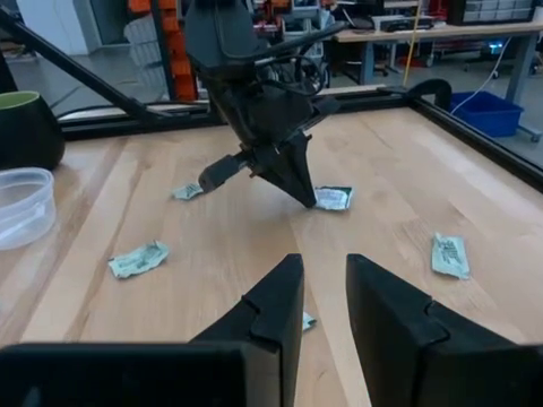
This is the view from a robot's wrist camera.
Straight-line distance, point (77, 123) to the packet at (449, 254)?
Roughly 65.9 cm.
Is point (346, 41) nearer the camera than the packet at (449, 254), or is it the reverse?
the packet at (449, 254)
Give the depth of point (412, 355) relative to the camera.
Estimated at 6.1 cm.
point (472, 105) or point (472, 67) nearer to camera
The nearer one is point (472, 105).
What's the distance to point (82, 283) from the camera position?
Somewhere near 34.4 cm.
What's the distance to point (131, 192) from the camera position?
49.0 cm, roughly.
